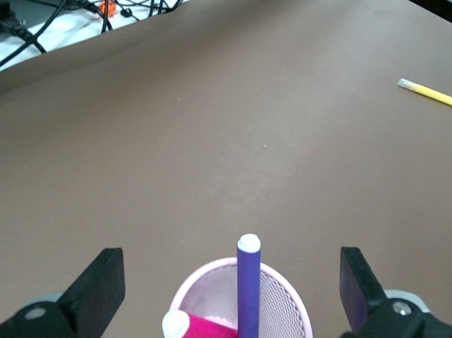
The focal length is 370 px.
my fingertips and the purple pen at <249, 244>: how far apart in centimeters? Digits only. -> 3.8
